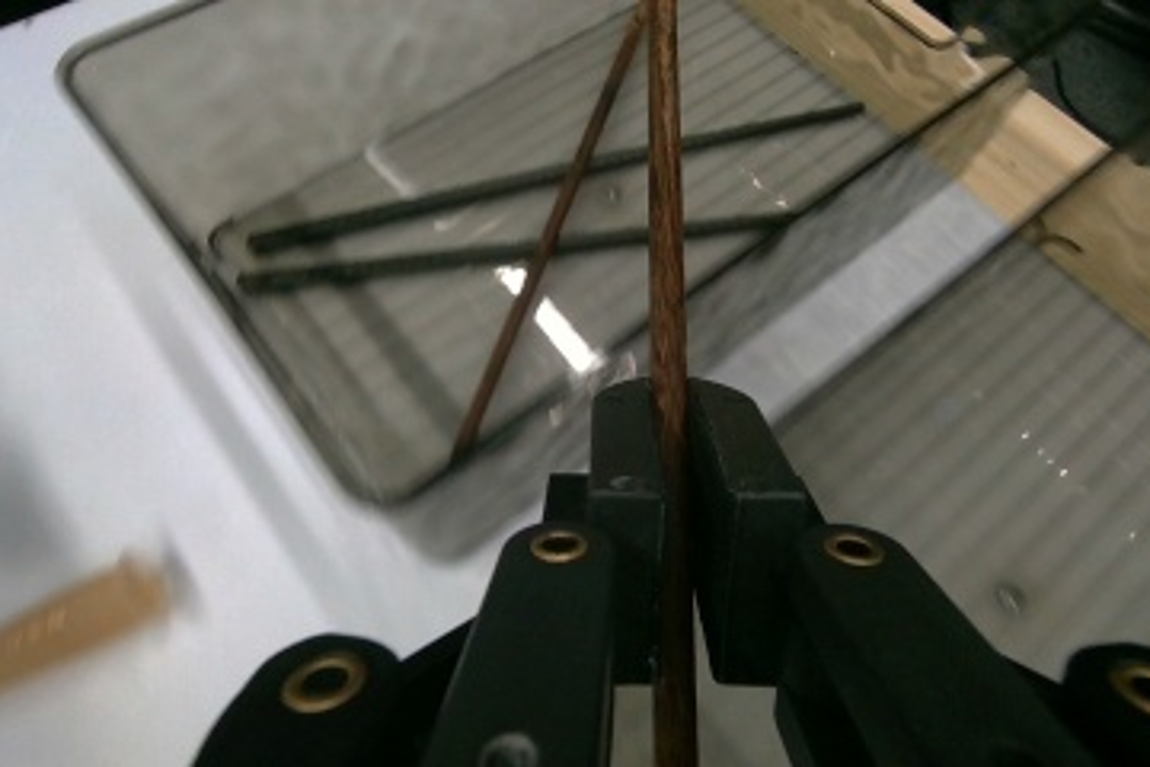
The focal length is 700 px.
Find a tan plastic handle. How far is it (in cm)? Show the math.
Pixel: (116, 599)
Opposite edges: (25, 615), (49, 663)
Size in the image = sqrt((49 - 25)**2 + (663 - 615)**2) = 54 px
Physical size ~ 1.4 cm
Distance from the camera = focal length * physical size / size in the image = 700 * 1.4 / 54 = 18.1 cm
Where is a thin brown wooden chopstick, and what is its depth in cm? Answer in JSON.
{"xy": [467, 436], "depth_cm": 22.0}
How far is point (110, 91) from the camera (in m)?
0.191
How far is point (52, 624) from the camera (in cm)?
18.0
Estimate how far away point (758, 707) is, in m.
0.189
